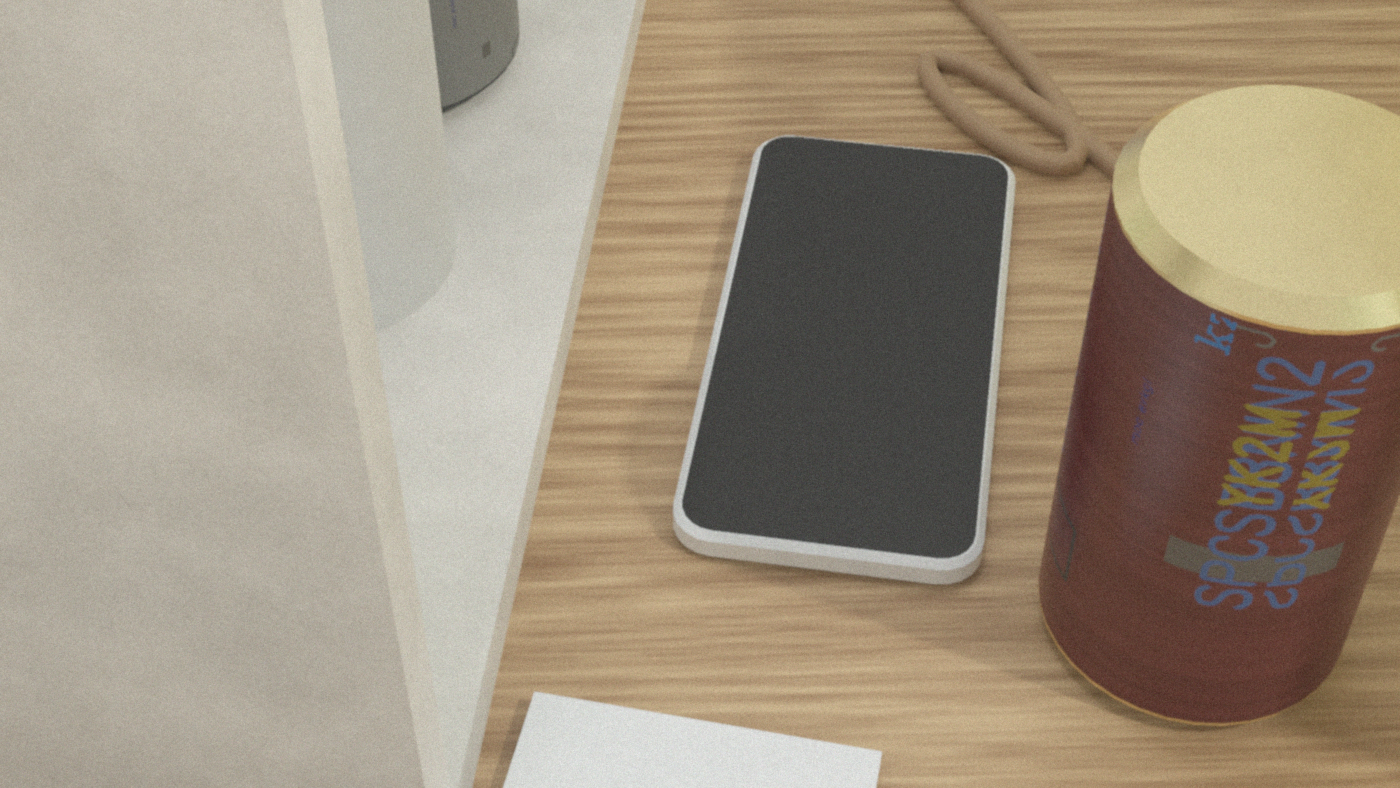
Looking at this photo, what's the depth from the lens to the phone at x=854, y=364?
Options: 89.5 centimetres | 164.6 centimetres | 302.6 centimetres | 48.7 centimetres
48.7 centimetres
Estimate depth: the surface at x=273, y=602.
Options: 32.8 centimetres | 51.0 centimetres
32.8 centimetres
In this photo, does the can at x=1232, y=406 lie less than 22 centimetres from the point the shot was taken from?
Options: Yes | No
No
